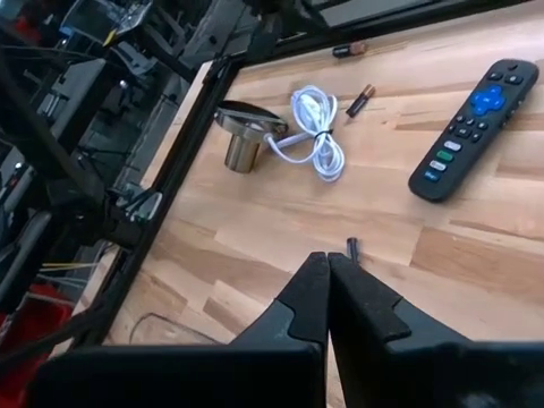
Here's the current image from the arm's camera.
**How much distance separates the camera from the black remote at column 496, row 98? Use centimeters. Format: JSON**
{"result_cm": 30.4}

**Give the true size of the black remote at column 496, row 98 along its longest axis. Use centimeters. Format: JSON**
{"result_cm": 14.1}

